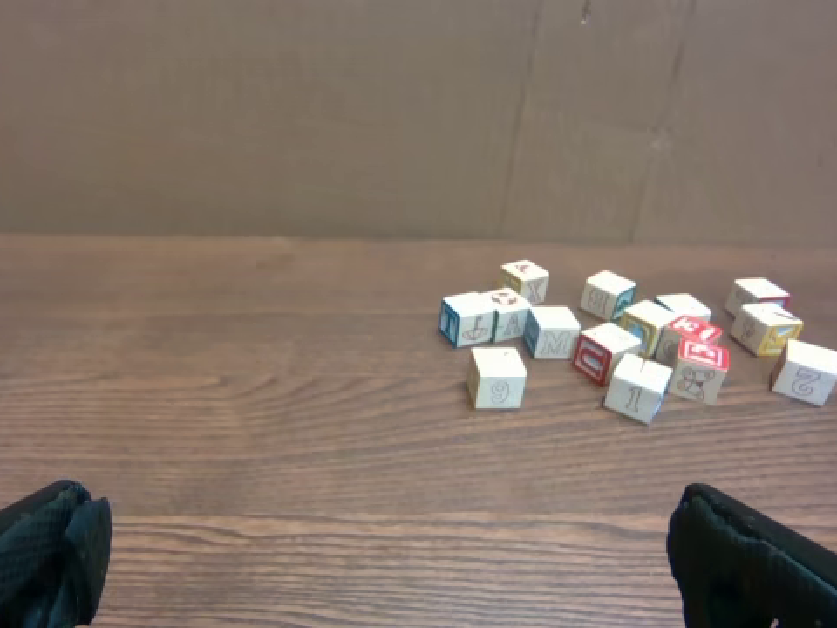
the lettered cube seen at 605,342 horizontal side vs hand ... Right.
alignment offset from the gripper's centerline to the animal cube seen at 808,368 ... Right: 29.3 centimetres / down: 12.4 centimetres.
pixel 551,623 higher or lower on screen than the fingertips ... Lower.
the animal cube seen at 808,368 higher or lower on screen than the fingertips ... Higher.
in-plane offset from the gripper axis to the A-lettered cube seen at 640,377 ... Right: 17.2 centimetres / down: 12.1 centimetres.
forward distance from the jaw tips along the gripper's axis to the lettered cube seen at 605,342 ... 27.0 centimetres.
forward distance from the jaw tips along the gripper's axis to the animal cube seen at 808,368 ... 25.0 centimetres.
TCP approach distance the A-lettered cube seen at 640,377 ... 23.4 centimetres.
